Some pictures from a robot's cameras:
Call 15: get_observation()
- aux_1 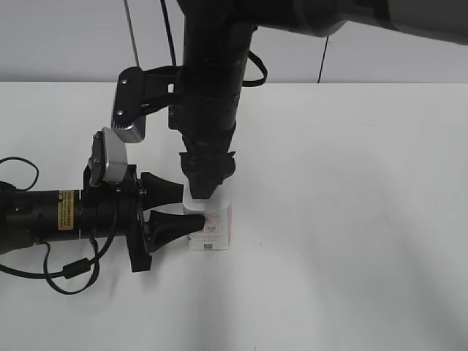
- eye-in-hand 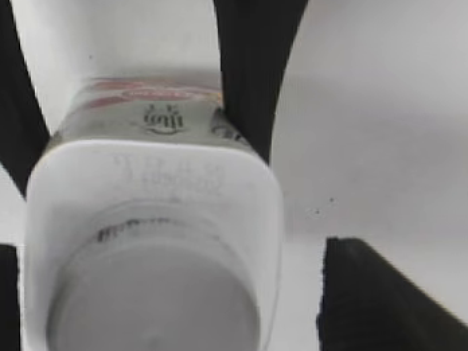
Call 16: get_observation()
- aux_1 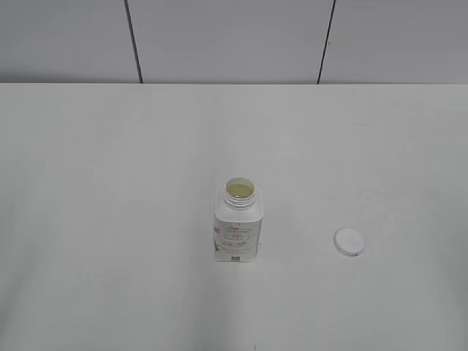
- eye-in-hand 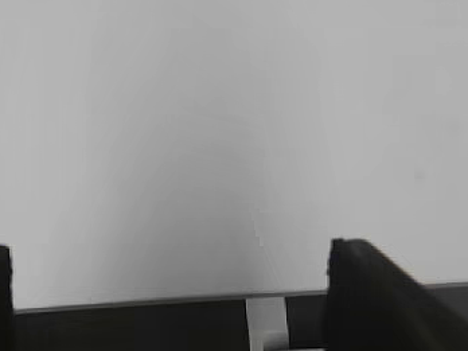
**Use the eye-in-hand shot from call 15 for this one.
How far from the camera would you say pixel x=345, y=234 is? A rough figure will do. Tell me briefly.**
10 inches or so.

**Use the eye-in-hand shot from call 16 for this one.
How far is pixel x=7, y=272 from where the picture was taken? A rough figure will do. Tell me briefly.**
Around 4 inches.

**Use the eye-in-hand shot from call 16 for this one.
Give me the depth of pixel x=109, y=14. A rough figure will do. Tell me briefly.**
Looks like 14 inches.

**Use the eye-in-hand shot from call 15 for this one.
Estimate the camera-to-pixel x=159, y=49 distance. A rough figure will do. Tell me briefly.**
I'd estimate 9 inches.

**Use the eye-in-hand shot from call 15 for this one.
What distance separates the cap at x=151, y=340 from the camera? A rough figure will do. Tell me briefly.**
It's roughly 5 inches from the lens.

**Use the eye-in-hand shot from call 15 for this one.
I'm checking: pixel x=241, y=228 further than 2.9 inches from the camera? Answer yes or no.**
yes

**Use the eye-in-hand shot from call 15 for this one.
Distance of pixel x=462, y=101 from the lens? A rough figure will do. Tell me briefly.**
About 10 inches.

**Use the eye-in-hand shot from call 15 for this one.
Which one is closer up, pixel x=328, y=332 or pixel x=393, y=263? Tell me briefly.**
Pixel x=328, y=332 is in front.

